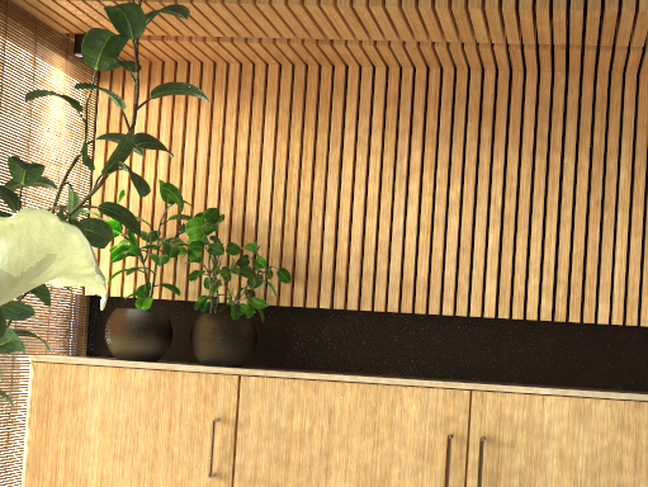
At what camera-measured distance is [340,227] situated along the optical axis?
21.6 feet

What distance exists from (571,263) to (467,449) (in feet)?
4.60

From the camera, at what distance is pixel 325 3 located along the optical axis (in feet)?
18.2

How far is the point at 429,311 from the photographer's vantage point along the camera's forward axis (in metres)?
6.43

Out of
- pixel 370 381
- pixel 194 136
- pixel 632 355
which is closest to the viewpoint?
pixel 370 381

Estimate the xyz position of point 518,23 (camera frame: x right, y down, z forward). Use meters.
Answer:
(0.98, -1.10, 5.69)

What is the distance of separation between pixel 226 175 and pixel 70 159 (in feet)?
2.92

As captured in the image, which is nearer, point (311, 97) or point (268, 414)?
point (268, 414)

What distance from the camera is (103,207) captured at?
4.16 metres

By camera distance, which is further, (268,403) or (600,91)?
(600,91)

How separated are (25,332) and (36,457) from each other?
161 centimetres

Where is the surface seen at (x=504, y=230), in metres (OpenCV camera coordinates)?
(1.03, -0.08, 6.39)

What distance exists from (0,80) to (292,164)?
1687 millimetres

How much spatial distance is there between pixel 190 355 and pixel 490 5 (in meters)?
2.86

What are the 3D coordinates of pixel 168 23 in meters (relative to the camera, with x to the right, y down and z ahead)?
(-0.81, -1.15, 6.11)

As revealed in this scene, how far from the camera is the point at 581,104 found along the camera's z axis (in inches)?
259

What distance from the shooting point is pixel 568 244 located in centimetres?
630

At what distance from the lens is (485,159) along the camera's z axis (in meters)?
6.46

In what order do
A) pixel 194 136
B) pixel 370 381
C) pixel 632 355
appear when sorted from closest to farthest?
pixel 370 381 < pixel 632 355 < pixel 194 136

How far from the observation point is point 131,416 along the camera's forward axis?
6101 millimetres

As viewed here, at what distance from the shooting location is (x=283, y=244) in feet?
22.5

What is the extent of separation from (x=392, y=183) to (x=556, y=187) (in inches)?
37.2

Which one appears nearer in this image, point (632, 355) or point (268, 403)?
point (268, 403)
